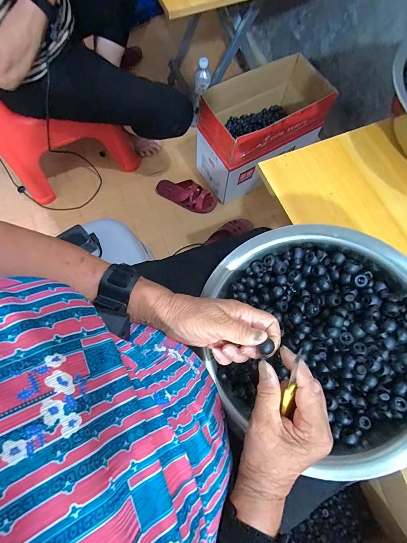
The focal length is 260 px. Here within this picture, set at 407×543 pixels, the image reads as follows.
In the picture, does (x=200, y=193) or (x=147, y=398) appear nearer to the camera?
(x=147, y=398)

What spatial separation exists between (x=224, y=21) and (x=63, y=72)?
876 mm

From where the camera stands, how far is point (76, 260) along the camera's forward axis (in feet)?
0.943

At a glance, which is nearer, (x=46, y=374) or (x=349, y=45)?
(x=46, y=374)

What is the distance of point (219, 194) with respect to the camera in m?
0.987

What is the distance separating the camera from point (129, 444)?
0.179 meters

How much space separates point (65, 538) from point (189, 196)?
0.933 m

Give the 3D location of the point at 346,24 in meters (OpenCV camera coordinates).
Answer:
(0.456, -0.789, 0.842)

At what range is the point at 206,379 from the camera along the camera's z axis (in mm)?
320

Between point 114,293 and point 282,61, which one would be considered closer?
point 114,293

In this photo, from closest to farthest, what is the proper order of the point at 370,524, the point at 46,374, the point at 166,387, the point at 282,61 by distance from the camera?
the point at 46,374 → the point at 166,387 → the point at 370,524 → the point at 282,61

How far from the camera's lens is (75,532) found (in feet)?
0.438

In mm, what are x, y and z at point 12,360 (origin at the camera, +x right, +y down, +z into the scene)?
(-111, 52, 152)

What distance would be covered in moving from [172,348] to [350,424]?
23.0 centimetres

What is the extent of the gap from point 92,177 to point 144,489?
108.2 cm

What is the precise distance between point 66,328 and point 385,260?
0.334m

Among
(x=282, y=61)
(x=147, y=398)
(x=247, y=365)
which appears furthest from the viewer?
(x=282, y=61)

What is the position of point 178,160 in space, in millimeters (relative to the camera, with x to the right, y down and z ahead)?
(-99, -437, 1041)

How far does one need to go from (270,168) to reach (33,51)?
0.589 metres

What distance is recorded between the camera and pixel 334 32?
89.0cm

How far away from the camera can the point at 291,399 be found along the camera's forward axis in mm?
263

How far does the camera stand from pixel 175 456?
199 mm

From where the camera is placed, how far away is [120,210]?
3.299ft
